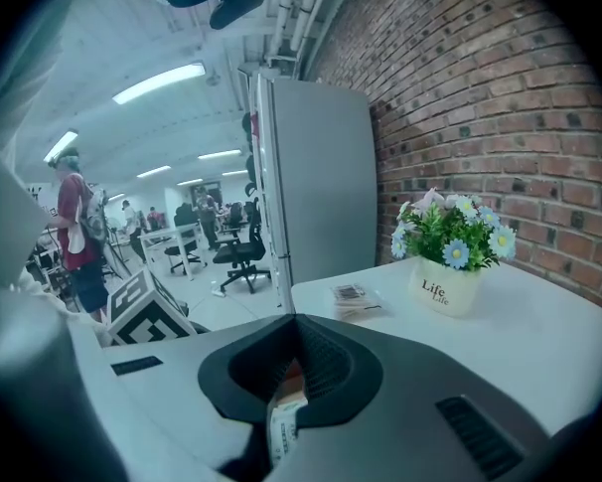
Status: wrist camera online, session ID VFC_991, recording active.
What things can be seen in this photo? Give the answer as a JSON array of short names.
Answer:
["potted flowers", "white table", "clear packet", "brick wall", "grey cabinet or partition", "office chairs", "desks", "people", "black and white marker cube", "ceiling lights", "gripper"]
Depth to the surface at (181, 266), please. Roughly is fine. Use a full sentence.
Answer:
Relative to the camera, the surface at (181, 266) sits at a depth of 8 feet.
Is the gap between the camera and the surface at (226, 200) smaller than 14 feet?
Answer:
Yes
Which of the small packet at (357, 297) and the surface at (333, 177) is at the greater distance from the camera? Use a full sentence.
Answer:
Of the small packet at (357, 297) and the surface at (333, 177), the one farther from the camera is the surface at (333, 177).
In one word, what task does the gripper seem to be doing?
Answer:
Grasping
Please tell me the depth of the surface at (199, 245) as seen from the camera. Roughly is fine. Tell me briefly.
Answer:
The surface at (199, 245) is at a depth of 7 feet.
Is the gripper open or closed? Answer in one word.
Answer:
Closed
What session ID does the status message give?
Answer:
VFC_991
